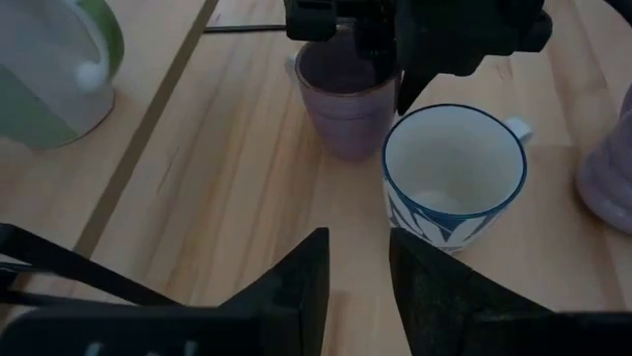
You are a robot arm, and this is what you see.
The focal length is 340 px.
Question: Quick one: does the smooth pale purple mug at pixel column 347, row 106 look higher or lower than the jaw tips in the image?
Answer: higher

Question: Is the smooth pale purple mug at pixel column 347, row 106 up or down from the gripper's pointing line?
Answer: up

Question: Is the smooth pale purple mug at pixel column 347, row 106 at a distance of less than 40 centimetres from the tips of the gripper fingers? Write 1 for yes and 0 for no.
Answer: 1

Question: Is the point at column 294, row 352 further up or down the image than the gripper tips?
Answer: down

